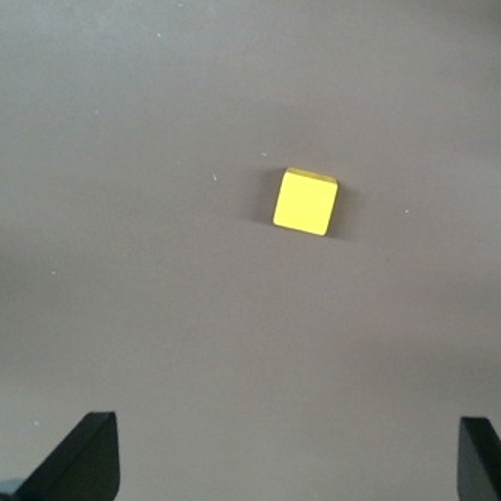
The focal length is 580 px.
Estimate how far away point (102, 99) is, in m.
0.560
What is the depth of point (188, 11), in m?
0.546
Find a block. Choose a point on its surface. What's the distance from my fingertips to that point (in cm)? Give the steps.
Where the fingertips would meet: pixel (294, 431), depth: about 16.4 cm
Block: pixel (303, 200), depth: about 53.1 cm
Forward = object depth - fingertip depth = 53.1 - 16.4 = 36.7 cm
Right of the fingertips: about -1.5 cm
Down from the fingertips: about -7.8 cm
Total distance = sqrt(forward^2 + right^2 + down^2) = sqrt(36.7^2 + (-1.5)^2 + (-7.8)^2) = 37.5 cm
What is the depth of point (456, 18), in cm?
55.0
